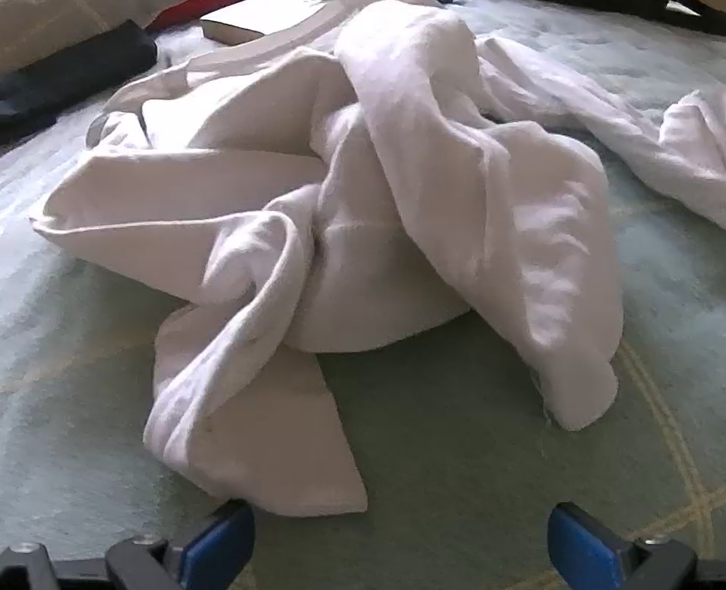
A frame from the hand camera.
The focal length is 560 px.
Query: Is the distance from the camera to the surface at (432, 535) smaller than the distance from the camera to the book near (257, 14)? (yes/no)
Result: Yes.
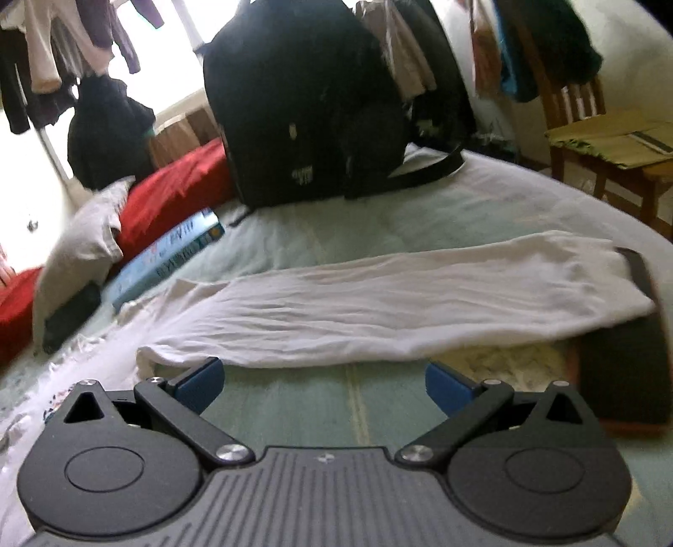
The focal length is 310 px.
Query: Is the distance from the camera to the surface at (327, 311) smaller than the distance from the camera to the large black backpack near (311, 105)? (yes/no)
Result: Yes.
